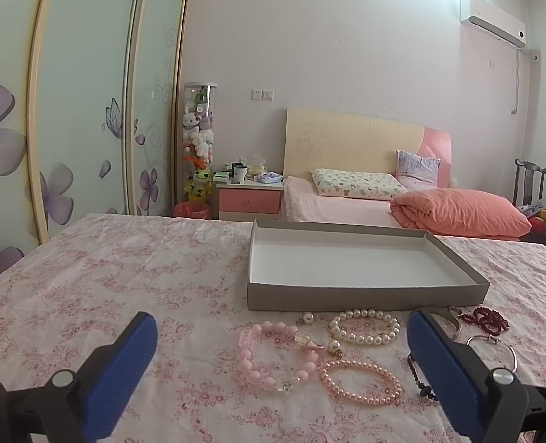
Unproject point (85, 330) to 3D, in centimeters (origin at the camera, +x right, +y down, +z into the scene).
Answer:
(-19.7, 11.1, 25.5)

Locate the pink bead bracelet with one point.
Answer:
[275,360]

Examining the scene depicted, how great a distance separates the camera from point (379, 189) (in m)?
1.946

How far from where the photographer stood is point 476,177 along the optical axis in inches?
98.36

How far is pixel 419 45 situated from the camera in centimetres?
209.5

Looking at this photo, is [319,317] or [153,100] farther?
[153,100]

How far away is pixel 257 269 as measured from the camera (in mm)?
409

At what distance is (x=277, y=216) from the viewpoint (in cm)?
216.9

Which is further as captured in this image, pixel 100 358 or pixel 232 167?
pixel 232 167

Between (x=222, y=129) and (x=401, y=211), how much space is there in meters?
1.492

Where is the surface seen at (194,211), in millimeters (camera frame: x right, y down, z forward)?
(-557, -70, 2093)

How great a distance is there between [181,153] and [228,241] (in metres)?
2.057

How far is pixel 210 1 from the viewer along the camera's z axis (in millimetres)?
1951

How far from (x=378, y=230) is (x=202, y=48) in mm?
2241

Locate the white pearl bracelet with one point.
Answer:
(365, 327)

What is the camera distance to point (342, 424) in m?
0.187

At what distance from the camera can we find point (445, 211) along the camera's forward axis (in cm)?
125.1

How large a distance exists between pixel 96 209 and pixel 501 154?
3.473 m

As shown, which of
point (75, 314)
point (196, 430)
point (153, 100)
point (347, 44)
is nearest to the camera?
point (196, 430)
